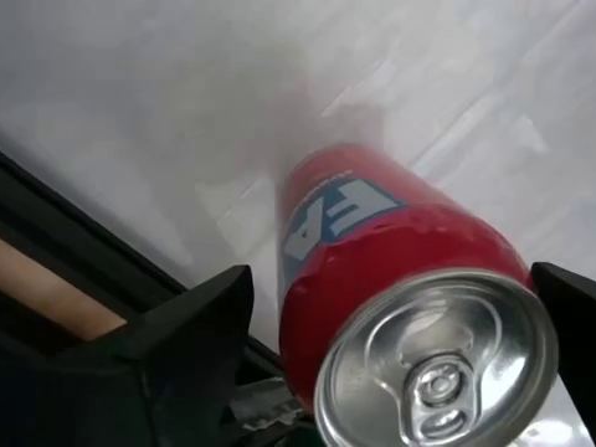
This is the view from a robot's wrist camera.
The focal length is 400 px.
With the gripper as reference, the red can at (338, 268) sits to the left.
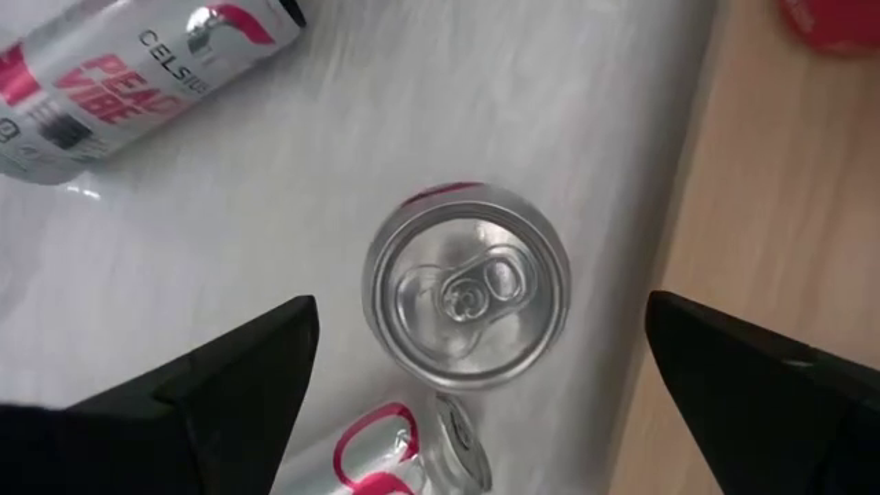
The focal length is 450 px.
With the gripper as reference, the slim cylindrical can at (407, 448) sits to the left.
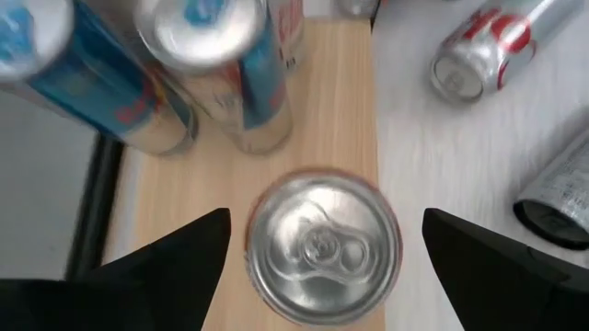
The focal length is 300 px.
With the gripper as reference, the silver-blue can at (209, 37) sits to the left.
